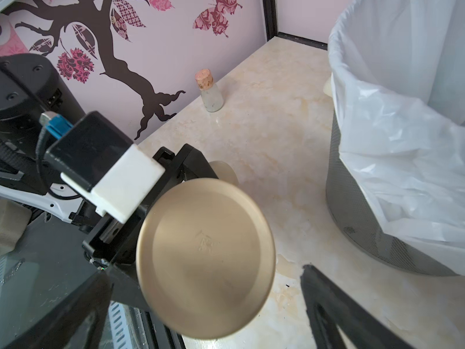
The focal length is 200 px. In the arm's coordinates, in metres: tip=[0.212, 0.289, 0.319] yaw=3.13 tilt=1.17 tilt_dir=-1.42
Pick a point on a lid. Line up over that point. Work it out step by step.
Lid: pixel (205, 256)
Spot straight below the gripper: (218, 286)
Error right in the picture: about -0.005 m
Error up in the picture: about 0.014 m
Picture right, in the arm's axes = (cos(yaw), sin(yaw)) = (cos(3.13), sin(3.13)) = (-1.000, 0.012)
Picture up, in the arm's axes = (-sin(yaw), cos(yaw)) = (-0.012, -1.000)
Move = error right * picture right + error up * picture up = -0.005 * (-1.000, 0.012) + 0.014 * (-0.012, -1.000) = (0.005, -0.014) m
Goal = tip + move = (0.212, 0.289) + (0.005, -0.014) = (0.217, 0.275) m
Length of the move = sqrt(0.005^2 + (-0.014)^2) = 0.015 m
Lined up before the move (within 0.02 m)? 0.015 < 0.02, so yes
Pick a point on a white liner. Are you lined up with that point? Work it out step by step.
White liner: pixel (387, 151)
Spot straight below the gripper: (218, 286)
Error right in the picture: about 0.116 m
Error up in the picture: about 0.069 m
Picture right, in the arm's axes = (cos(yaw), sin(yaw)) = (cos(3.13), sin(3.13)) = (-1.000, 0.012)
Picture up, in the arm's axes = (-sin(yaw), cos(yaw)) = (-0.012, -1.000)
Move = error right * picture right + error up * picture up = 0.116 * (-1.000, 0.012) + 0.069 * (-0.012, -1.000) = (-0.117, -0.068) m
Goal = tip + move = (0.212, 0.289) + (-0.117, -0.068) = (0.095, 0.221) m
Length of the move = sqrt((-0.117)^2 + (-0.068)^2) = 0.135 m
Lined up (within 0.02 m)? 0.135 >= 0.02, so no
